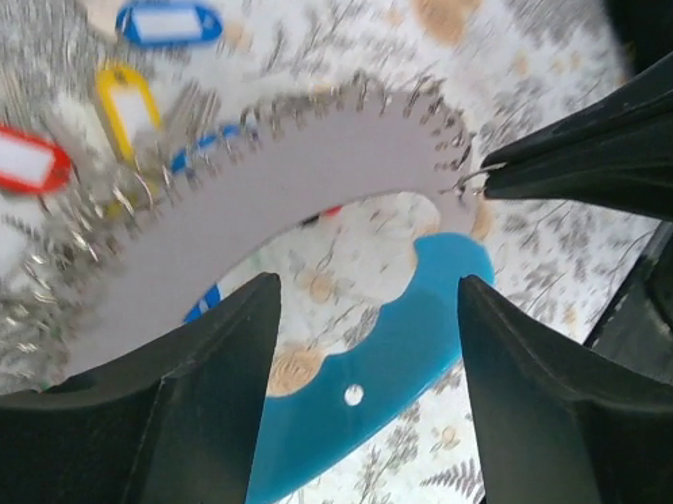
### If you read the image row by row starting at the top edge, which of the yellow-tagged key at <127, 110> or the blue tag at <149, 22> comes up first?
The blue tag.

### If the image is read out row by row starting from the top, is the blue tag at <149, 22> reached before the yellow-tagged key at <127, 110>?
Yes.

